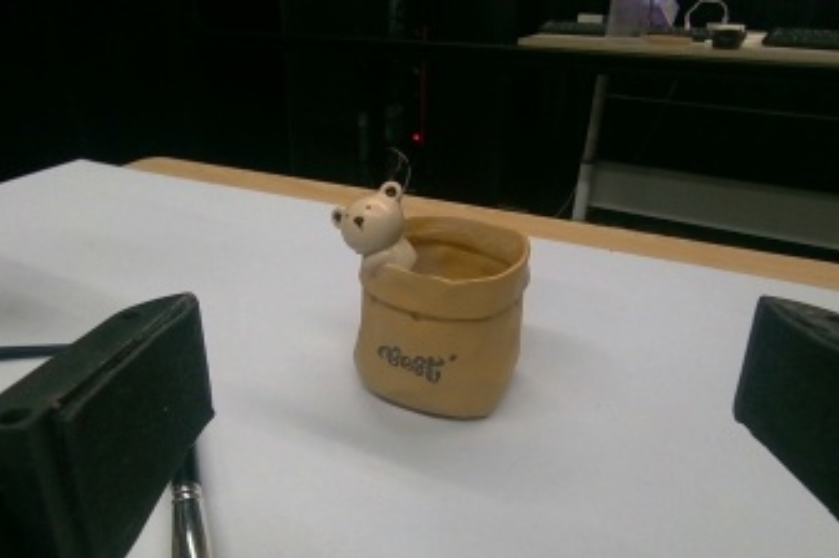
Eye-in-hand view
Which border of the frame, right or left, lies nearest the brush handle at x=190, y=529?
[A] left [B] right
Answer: [A] left
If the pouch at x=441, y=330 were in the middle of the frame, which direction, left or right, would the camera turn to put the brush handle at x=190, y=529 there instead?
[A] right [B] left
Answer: [B] left
